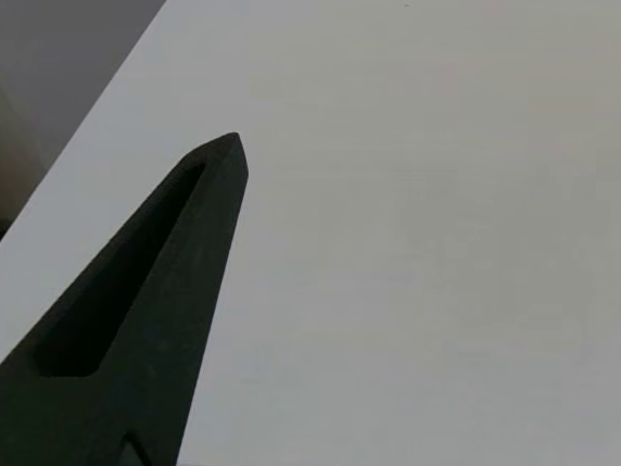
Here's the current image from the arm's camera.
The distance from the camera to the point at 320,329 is 32.9 cm.
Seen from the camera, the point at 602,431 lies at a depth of 27.6 cm.
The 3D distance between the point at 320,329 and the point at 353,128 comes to 13.9 cm.
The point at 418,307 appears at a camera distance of 32.8 cm.
